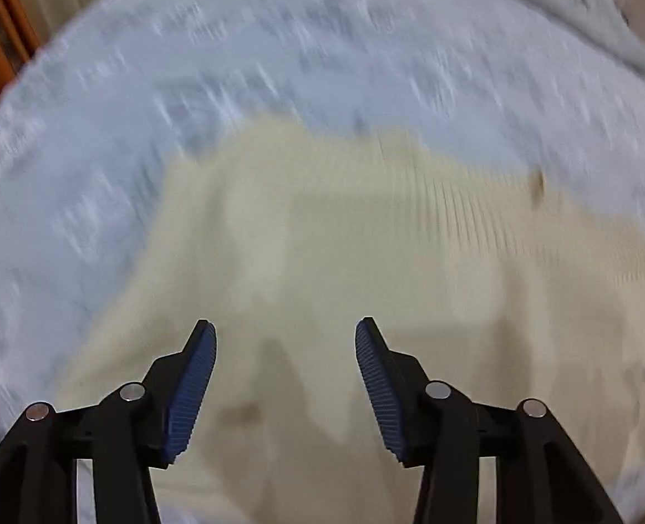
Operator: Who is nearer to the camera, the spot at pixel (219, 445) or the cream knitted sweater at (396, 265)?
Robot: the spot at pixel (219, 445)
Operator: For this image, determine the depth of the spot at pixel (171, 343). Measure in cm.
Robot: roughly 18.7 cm
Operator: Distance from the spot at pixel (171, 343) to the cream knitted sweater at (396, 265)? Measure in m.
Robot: roughly 0.151 m
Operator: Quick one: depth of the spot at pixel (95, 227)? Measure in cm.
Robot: roughly 21.5 cm
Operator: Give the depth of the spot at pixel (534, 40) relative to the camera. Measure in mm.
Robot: roughly 487 mm
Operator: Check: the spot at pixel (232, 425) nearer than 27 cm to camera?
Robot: yes
